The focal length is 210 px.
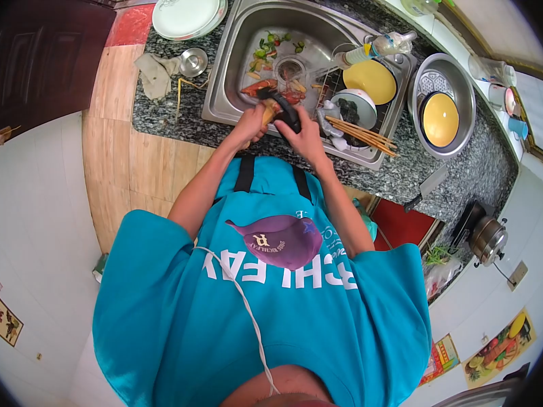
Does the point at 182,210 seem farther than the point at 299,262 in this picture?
Yes

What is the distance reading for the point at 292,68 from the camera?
0.615 meters

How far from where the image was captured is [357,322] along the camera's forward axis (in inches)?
7.49

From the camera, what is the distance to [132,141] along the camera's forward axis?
1202 mm

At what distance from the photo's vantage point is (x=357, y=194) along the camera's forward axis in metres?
1.480

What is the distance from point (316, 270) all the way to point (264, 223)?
11.2 cm

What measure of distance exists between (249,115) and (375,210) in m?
1.322

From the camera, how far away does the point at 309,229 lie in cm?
29.4

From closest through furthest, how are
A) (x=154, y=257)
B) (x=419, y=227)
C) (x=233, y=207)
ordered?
(x=154, y=257)
(x=233, y=207)
(x=419, y=227)

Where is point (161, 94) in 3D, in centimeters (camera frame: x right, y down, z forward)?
(-30.7, -30.9, 46.6)

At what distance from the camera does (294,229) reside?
30.6 cm

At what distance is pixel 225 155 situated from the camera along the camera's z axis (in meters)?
0.415

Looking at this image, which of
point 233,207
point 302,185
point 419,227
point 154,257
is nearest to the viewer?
point 154,257

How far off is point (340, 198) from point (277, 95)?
25.4 centimetres

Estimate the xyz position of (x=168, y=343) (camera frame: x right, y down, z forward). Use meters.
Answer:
(-0.096, 0.135, 0.147)

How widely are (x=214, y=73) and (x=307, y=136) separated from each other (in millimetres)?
304

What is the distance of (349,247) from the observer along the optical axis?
1.335 ft

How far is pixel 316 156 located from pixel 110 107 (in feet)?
4.898

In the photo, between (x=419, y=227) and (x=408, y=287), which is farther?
(x=419, y=227)

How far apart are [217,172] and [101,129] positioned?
1.398 m

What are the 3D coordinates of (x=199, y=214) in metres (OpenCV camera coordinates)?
(-0.139, 0.021, 0.386)

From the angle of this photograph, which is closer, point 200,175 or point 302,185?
point 200,175

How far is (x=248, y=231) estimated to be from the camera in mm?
304
